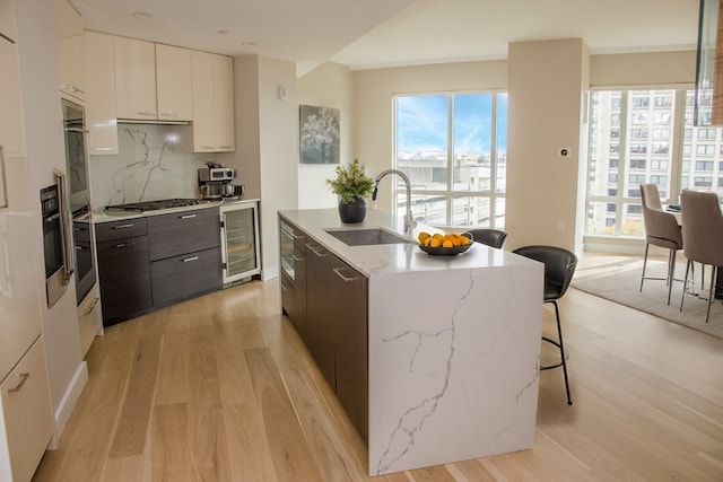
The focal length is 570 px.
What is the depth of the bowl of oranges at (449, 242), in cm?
265.0
